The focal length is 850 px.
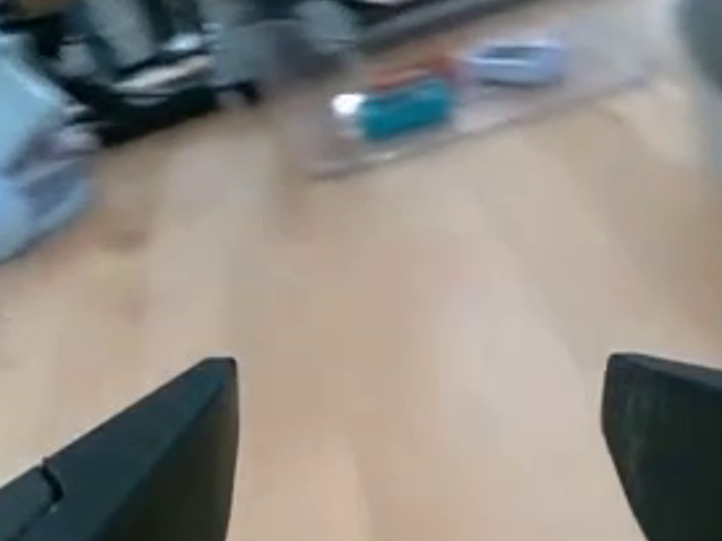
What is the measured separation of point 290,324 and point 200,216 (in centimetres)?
16.4

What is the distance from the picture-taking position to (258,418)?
0.360 metres

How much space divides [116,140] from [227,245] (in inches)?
10.93

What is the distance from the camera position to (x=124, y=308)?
0.476 metres

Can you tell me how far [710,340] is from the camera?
31.9 cm

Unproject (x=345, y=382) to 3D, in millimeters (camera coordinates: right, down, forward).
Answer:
(-7, 47, 363)

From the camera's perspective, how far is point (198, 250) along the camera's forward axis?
509mm

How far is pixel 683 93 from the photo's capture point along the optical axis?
494 millimetres

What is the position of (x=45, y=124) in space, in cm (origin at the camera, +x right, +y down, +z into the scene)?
(-21.7, -10.1, 58.6)

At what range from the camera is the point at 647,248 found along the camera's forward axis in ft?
1.245

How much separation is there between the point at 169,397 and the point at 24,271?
50.8 centimetres

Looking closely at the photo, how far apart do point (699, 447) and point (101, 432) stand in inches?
2.31

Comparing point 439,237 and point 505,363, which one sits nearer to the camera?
point 505,363

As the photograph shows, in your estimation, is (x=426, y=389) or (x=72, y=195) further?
(x=72, y=195)

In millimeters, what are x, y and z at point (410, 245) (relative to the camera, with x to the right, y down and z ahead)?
(26, -13, 440)

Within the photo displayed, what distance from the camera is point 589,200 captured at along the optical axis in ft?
1.396

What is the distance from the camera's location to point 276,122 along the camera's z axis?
2.145 feet

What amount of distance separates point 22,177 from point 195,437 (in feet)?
1.769

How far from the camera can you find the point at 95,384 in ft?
1.374

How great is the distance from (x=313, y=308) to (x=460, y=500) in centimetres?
15.2

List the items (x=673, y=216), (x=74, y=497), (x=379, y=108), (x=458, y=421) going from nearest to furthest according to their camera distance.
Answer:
(x=74, y=497), (x=458, y=421), (x=673, y=216), (x=379, y=108)

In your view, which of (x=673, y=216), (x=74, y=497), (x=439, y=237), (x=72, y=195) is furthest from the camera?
(x=72, y=195)

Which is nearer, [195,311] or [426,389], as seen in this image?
[426,389]
